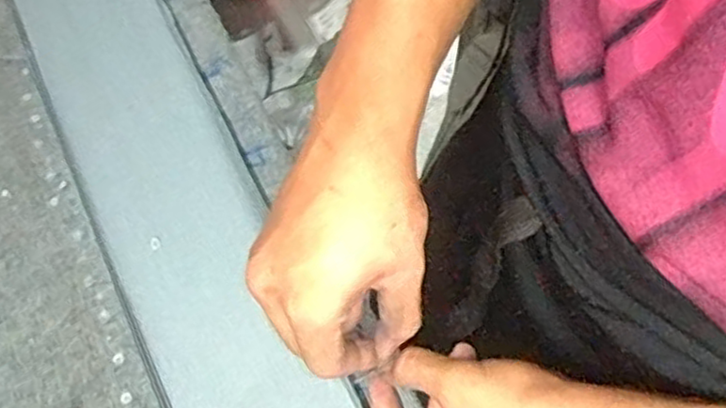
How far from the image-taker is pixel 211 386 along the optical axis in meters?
0.396

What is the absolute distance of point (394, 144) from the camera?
340 mm

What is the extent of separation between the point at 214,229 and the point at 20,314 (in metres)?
0.137

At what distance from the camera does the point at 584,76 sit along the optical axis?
291 millimetres

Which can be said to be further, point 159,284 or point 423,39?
point 159,284

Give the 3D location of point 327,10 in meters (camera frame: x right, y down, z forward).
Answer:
(-0.096, -0.518, 1.879)

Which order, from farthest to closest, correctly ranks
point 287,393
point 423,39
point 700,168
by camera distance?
point 287,393
point 423,39
point 700,168

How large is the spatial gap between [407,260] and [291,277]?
0.203 ft

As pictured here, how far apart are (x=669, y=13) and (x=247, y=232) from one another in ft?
0.936

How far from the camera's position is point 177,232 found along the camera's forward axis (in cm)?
44.9

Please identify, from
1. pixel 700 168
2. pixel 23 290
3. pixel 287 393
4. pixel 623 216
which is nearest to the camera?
pixel 700 168

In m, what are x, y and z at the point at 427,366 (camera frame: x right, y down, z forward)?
(0.033, 0.085, 0.369)

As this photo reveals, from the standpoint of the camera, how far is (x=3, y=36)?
577mm

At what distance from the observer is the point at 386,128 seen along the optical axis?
0.339 meters

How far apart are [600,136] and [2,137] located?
440 mm

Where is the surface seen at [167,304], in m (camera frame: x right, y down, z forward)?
(-0.119, 0.061, 0.420)

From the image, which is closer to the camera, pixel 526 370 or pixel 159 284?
pixel 526 370

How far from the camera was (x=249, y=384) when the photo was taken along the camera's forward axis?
398 millimetres

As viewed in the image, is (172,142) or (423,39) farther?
(172,142)

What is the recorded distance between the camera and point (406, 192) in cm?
34.7

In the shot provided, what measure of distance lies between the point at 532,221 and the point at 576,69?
0.278 ft

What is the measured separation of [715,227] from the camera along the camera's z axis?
0.259 m

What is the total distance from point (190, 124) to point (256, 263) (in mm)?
191
